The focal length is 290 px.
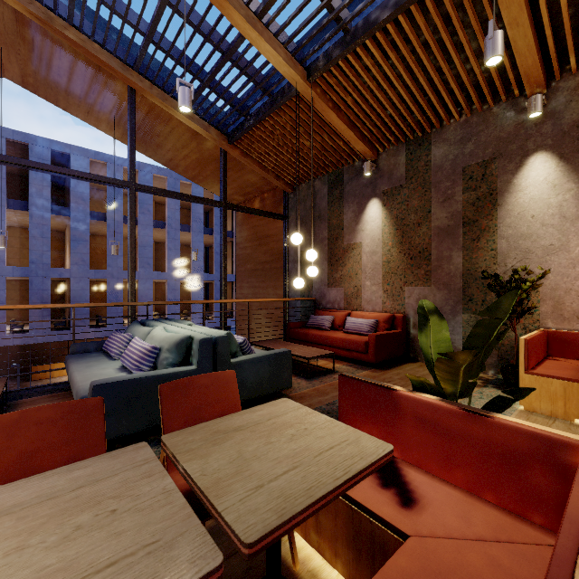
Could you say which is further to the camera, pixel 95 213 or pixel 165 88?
pixel 95 213

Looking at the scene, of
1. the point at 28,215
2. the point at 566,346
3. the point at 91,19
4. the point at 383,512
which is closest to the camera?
the point at 383,512

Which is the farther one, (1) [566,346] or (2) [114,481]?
(1) [566,346]

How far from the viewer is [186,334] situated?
317cm

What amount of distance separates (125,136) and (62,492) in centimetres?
930

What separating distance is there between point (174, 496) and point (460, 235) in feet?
17.6

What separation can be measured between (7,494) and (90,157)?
24222mm

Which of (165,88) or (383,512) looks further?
(165,88)

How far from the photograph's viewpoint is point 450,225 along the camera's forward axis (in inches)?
197

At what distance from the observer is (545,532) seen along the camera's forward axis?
1.08 m

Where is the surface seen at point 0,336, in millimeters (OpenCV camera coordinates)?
(-16537, 2717, 16562)

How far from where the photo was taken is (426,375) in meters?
4.52

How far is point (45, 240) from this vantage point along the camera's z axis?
17.9 meters

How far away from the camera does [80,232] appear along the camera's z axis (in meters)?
19.0

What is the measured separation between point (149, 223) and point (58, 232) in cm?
867

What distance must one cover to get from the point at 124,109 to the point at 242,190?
3.61 meters

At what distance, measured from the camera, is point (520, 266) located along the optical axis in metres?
3.90

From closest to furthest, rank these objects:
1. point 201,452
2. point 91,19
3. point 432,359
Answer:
1. point 201,452
2. point 432,359
3. point 91,19

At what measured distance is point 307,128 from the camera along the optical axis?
584cm

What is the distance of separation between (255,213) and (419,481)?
709 cm

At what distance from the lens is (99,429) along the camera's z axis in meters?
1.29

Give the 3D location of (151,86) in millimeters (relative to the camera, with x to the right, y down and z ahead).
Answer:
(-2729, -4018, 5727)

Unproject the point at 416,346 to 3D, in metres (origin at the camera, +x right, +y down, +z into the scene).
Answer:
(2.39, 1.06, 5.44)
